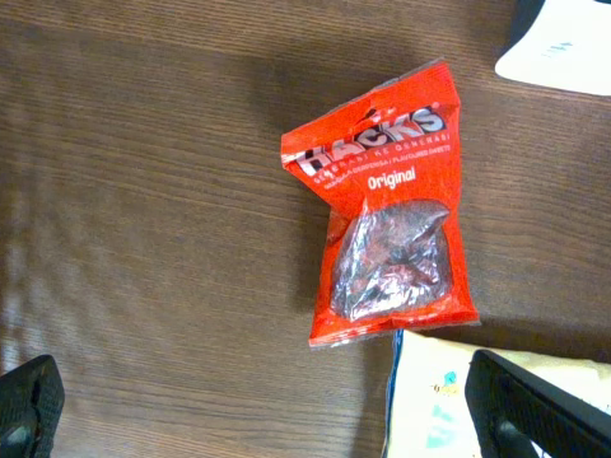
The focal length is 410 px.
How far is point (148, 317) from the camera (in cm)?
29.9
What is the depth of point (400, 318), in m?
0.257
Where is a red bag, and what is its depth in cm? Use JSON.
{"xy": [374, 158], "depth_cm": 22.4}
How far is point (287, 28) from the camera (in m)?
0.269
